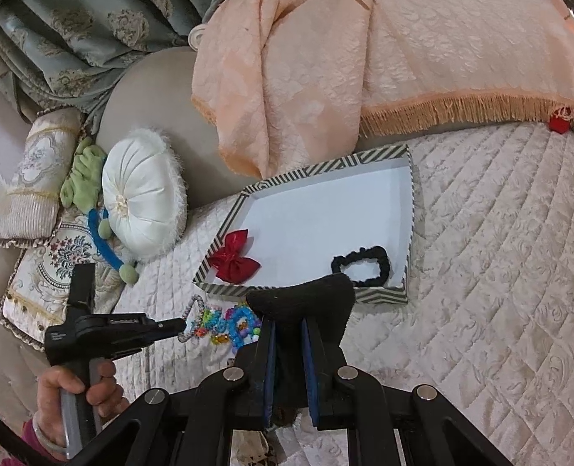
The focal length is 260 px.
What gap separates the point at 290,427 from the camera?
19.1 centimetres

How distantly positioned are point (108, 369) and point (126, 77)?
79.8 centimetres

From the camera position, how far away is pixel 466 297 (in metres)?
0.188

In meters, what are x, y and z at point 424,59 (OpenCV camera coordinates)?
(0.200, -0.261, 0.273)

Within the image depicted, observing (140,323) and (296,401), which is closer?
(296,401)

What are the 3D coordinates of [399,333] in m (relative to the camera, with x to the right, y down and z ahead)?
(0.104, 0.090, 0.206)

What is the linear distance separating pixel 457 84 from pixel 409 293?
32.3cm

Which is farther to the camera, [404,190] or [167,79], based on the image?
[167,79]

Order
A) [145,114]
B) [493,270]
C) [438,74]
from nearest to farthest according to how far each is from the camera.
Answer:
1. [493,270]
2. [438,74]
3. [145,114]

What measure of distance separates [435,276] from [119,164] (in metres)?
0.747

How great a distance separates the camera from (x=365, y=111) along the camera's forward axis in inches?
14.68

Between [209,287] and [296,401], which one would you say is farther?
[209,287]

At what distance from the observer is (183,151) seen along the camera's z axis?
2.088 ft

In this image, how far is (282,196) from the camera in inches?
18.81

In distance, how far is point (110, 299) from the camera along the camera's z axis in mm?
676

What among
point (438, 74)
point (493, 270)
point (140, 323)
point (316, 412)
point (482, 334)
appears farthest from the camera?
point (438, 74)

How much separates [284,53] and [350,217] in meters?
0.315

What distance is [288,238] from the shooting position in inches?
15.26

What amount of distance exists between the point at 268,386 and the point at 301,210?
0.357 metres

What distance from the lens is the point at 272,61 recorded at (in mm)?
394

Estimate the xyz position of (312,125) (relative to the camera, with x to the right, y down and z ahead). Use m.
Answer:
(0.045, -0.192, 0.426)

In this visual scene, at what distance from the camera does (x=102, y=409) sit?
0.522ft

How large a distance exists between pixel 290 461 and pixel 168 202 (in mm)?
589
